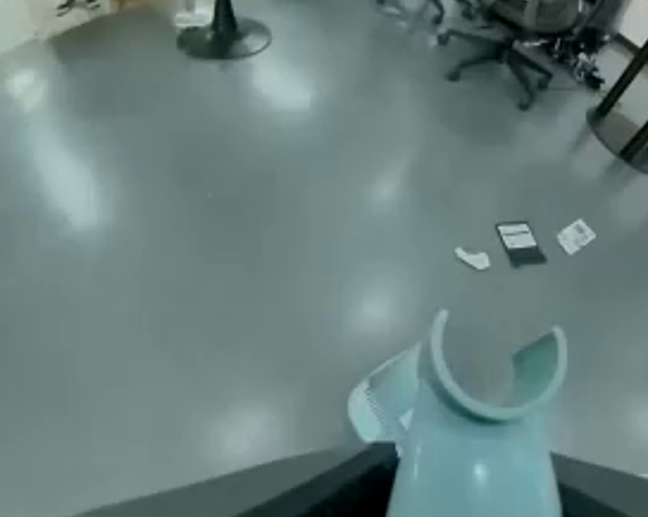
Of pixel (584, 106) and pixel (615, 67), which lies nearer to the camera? Pixel (584, 106).
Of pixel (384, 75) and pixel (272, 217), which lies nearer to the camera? Pixel (272, 217).
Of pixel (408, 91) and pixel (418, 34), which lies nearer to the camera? Pixel (408, 91).
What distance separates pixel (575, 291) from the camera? 3.3 feet.
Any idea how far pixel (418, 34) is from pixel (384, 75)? 1.9 feet.
